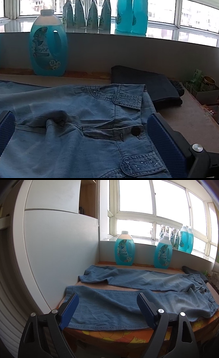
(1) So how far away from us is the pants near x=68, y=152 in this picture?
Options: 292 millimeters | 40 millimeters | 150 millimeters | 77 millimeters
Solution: 292 millimeters
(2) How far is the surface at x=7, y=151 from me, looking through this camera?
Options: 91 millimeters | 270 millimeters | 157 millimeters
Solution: 270 millimeters
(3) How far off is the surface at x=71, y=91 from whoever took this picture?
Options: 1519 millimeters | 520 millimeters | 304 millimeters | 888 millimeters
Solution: 520 millimeters
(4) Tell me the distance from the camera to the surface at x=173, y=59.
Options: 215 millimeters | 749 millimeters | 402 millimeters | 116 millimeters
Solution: 749 millimeters
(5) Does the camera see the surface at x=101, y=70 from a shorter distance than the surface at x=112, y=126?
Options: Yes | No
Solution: No
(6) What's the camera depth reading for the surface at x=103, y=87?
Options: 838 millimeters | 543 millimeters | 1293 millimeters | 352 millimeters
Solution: 543 millimeters
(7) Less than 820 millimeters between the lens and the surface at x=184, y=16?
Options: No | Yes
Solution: No
